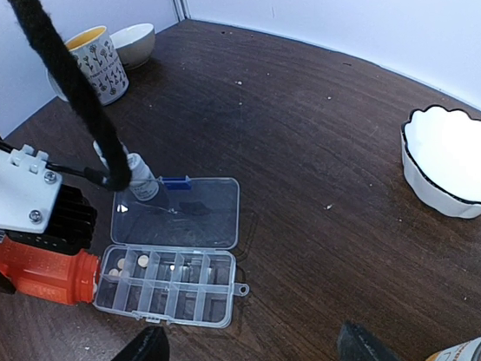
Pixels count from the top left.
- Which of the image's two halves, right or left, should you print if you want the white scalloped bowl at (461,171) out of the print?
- Left
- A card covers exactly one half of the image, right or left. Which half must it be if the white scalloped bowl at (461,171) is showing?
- Left
